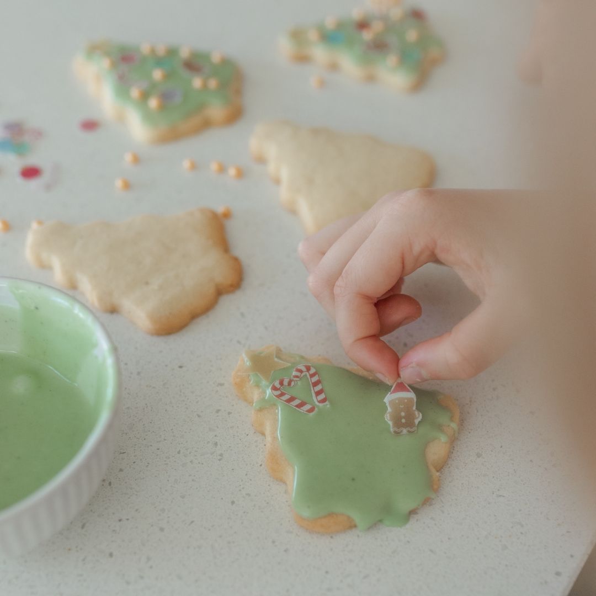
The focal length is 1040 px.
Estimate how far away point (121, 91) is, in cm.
48.3
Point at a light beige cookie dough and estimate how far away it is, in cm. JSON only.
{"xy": [142, 266], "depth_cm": 41.2}
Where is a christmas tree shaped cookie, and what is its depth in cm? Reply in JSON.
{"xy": [343, 440], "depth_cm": 35.7}
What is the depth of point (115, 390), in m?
0.327
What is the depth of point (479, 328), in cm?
34.6
